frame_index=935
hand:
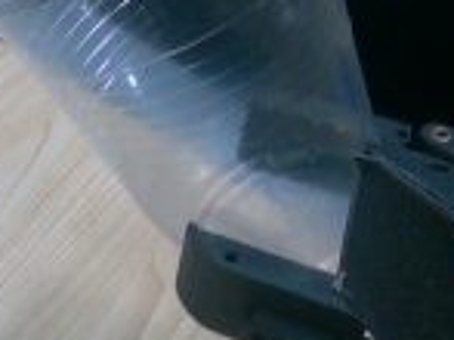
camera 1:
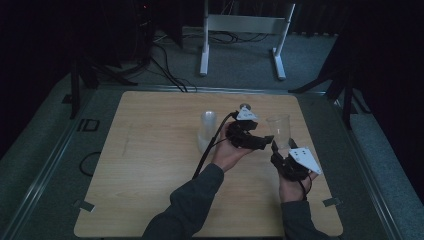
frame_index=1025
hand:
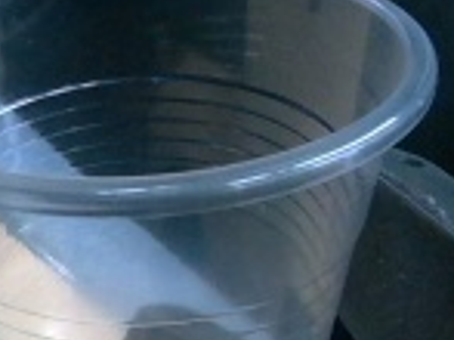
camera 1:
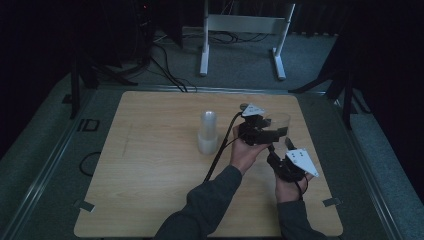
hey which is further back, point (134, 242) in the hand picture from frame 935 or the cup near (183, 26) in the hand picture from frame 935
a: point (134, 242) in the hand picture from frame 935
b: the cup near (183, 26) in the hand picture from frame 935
a
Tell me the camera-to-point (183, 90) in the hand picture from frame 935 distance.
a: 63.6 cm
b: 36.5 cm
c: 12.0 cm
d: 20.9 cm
c
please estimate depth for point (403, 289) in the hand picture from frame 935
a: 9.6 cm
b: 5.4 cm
a
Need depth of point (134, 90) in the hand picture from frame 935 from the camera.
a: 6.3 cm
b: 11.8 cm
b
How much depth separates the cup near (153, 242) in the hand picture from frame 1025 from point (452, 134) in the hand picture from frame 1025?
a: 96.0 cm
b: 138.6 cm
a
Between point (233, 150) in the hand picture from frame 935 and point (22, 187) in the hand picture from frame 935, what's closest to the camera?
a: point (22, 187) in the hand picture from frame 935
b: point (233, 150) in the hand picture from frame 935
b
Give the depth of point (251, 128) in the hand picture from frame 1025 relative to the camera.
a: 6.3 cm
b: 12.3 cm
b
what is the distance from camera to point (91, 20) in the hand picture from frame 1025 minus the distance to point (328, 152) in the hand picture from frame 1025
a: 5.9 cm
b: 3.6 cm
a
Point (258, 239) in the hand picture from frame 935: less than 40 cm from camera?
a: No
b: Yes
b
